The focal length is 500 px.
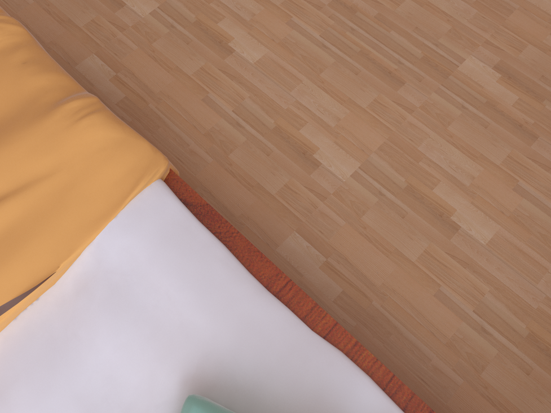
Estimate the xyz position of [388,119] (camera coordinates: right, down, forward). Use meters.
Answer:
(0.31, -0.24, 1.39)

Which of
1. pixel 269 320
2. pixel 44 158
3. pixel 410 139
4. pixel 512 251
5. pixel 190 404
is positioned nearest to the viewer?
pixel 190 404

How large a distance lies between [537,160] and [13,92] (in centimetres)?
128

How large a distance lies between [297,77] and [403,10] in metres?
0.42

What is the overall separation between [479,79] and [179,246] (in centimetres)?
102

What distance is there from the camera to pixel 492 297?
1187mm

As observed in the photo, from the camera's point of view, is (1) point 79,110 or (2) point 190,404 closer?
(2) point 190,404

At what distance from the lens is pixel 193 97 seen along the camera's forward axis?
56.0 inches

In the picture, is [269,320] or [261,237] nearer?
[269,320]

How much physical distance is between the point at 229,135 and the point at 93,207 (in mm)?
523

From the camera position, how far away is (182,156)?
1.35m

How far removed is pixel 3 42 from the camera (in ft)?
3.62

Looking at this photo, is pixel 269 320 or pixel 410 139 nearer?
pixel 269 320

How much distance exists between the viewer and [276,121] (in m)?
1.39

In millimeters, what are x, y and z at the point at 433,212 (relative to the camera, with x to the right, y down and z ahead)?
(405, 15, 1275)

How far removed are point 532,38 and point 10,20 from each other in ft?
4.65

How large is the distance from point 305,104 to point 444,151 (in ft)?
1.31

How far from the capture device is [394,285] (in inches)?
47.3

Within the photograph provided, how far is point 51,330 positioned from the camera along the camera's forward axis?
34.4 inches

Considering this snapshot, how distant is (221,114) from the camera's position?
4.59 ft

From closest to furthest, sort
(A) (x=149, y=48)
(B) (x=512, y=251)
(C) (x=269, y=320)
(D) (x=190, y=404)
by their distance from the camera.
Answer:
(D) (x=190, y=404) < (C) (x=269, y=320) < (B) (x=512, y=251) < (A) (x=149, y=48)

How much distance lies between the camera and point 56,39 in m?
1.51

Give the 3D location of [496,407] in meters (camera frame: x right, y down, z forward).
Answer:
(0.48, 0.44, 1.09)
